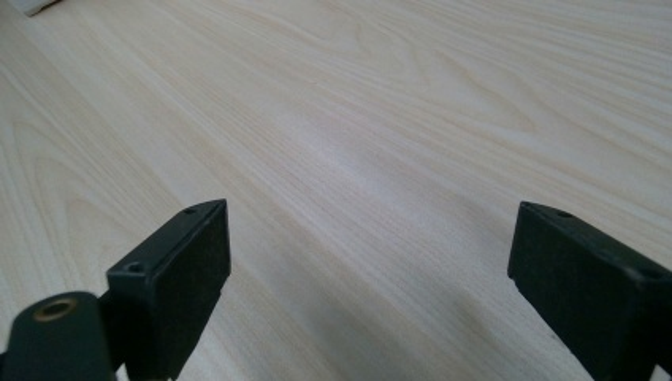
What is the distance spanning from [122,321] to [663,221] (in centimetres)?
17.4

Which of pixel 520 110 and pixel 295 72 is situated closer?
pixel 520 110

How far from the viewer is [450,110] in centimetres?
16.8

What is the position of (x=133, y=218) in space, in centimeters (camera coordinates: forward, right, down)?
(15.7, -9.2, 1.3)

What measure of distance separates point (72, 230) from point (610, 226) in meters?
0.227

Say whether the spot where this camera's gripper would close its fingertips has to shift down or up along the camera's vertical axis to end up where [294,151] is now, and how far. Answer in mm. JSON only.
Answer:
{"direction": "up", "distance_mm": 25}

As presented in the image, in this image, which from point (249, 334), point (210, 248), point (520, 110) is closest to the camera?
point (210, 248)

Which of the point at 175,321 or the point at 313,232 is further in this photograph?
the point at 313,232

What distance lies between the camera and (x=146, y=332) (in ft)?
0.201

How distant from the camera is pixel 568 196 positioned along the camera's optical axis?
138 millimetres

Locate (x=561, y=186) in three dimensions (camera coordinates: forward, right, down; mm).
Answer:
(140, 93, -1)

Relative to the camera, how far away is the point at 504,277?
125mm

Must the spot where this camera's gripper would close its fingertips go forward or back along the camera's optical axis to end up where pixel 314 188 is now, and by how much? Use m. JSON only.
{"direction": "forward", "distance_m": 0.042}

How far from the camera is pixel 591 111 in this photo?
0.158 m

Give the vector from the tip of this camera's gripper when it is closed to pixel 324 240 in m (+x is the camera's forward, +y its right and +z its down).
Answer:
(0.028, -0.013, 0.014)

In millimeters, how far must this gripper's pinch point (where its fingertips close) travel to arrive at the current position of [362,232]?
30

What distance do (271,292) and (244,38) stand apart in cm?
16.4

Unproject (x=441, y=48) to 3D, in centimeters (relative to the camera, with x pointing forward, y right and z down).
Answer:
(19.2, 5.9, -7.9)

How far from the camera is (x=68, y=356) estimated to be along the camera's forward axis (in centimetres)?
4.8

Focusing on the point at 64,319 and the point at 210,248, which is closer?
the point at 64,319

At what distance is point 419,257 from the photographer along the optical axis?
5.19 inches

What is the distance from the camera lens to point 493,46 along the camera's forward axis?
18.8 cm

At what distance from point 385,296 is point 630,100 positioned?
0.146 metres

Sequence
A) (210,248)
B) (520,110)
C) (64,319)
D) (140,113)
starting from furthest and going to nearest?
(140,113), (520,110), (210,248), (64,319)

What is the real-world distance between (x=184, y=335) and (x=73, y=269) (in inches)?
4.40

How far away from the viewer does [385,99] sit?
0.177 metres

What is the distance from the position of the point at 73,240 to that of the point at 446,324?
0.532ft
